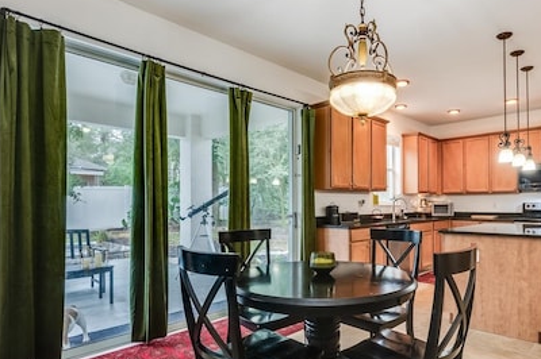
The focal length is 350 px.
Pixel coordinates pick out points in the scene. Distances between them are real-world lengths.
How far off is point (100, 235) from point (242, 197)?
4.12 ft

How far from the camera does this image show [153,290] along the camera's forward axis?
9.97ft

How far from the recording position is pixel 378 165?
16.7 feet

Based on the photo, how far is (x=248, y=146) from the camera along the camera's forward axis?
3817 mm

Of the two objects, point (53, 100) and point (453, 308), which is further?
point (453, 308)

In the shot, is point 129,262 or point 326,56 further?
point 326,56

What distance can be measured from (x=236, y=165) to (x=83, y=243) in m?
1.45

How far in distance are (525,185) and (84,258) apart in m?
6.30

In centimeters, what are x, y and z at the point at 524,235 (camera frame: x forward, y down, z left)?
(270, 49, -221)

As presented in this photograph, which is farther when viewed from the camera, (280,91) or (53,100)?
(280,91)

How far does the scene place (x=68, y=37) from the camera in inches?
118

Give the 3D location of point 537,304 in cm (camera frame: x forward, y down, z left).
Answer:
(256, 106, -226)

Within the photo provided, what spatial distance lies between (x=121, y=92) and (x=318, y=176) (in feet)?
7.77

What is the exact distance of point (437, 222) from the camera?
19.0ft

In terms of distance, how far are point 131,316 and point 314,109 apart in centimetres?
308

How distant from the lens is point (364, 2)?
2.85 meters

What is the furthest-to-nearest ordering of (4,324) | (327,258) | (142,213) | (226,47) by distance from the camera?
(226,47) → (142,213) → (4,324) → (327,258)

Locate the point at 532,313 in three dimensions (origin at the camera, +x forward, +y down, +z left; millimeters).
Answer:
(2583, 1145, -2231)

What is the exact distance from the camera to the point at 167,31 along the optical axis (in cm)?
347

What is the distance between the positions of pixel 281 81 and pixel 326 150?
0.99m

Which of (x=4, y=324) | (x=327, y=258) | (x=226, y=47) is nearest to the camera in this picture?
(x=327, y=258)

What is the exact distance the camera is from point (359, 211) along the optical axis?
17.4 feet

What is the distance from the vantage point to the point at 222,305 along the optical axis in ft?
12.3
